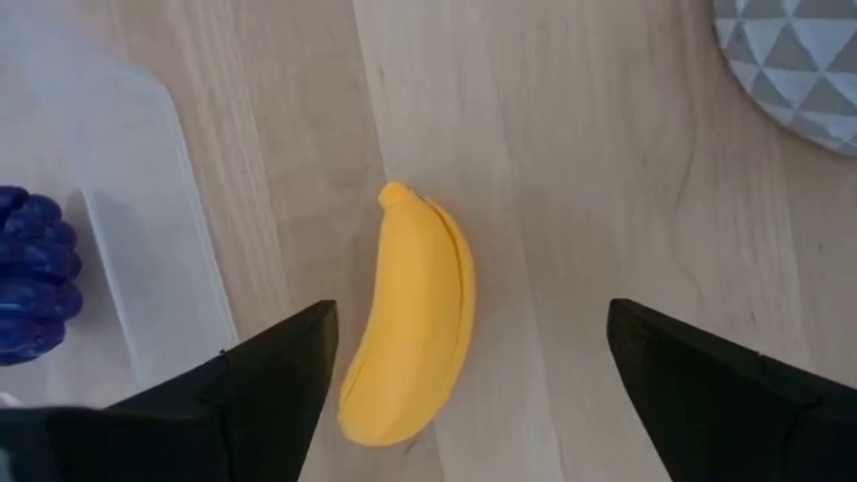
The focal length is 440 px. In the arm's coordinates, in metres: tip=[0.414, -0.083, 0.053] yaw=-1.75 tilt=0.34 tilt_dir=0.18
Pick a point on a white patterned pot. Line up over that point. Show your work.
White patterned pot: at (786, 39)
Going straight down, the gripper lands at: (475, 293)
Error right in the picture ≈ 0.087 m
Error up in the picture ≈ 0.075 m
Picture right, in the arm's axes = (cos(yaw), sin(yaw)) = (cos(-1.75), sin(-1.75)) = (-0.178, -0.984)
Picture up, in the arm's axes = (-sin(yaw), cos(yaw)) = (0.984, -0.178)
Move = error right * picture right + error up * picture up = 0.087 * (-0.178, -0.984) + 0.075 * (0.984, -0.178) = (0.058, -0.099) m
Goal = tip + move = (0.414, -0.083) + (0.058, -0.099) = (0.472, -0.182) m
Distance to move = sqrt(0.058^2 + (-0.099)^2) = 0.115 m
Lined up before the move (within 0.02 m)? 0.115 >= 0.02, so no
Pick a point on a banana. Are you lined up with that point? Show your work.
Banana: at (411, 352)
Going straight down, the gripper lands at: (475, 293)
Error right in the picture ≈ -0.021 m
Error up in the picture ≈ -0.019 m
Picture right, in the arm's axes = (cos(yaw), sin(yaw)) = (cos(-1.75), sin(-1.75)) = (-0.178, -0.984)
Picture up, in the arm's axes = (-sin(yaw), cos(yaw)) = (0.984, -0.178)
Move = error right * picture right + error up * picture up = -0.021 * (-0.178, -0.984) + (-0.019) * (0.984, -0.178) = (-0.015, 0.024) m
Goal = tip + move = (0.414, -0.083) + (-0.015, 0.024) = (0.399, -0.059) m
Distance to move = sqrt((-0.015)^2 + 0.024^2) = 0.028 m
Lined up (within 0.02 m)? 0.028 >= 0.02, so no
